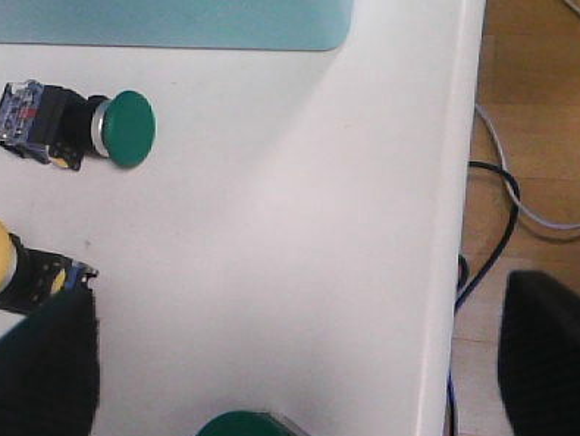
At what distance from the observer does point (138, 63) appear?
0.39 m

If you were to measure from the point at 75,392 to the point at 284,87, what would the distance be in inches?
10.68

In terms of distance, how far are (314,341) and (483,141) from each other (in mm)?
842

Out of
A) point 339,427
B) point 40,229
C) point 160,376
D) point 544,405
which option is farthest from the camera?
point 40,229

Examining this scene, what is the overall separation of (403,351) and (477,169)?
82.3 cm

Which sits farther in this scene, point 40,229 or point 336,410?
point 40,229

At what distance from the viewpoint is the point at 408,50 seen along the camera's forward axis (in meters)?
0.34

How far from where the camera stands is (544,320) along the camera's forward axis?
9.9cm

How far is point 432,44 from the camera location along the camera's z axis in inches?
13.39

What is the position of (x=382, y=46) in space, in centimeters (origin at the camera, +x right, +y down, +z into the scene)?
(4.6, -8.5, 34.8)

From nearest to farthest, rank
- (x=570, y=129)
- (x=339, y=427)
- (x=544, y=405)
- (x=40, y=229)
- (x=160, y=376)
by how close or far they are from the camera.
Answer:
(x=544, y=405)
(x=339, y=427)
(x=160, y=376)
(x=40, y=229)
(x=570, y=129)

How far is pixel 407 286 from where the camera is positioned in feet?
1.03

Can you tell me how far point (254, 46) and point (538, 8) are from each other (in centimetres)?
90.2

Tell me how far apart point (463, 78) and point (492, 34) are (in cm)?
87.2

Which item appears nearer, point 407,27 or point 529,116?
point 407,27

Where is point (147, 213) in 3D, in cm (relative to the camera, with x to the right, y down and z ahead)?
(-7.1, -0.2, 36.1)

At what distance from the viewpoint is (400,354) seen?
308mm

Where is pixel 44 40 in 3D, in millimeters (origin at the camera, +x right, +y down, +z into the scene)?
(-138, -100, 402)

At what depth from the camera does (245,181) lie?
35.0 centimetres

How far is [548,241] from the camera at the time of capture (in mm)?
1030

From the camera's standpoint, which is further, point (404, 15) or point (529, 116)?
point (529, 116)

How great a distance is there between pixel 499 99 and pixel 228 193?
0.85 m

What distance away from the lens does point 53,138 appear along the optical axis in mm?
356
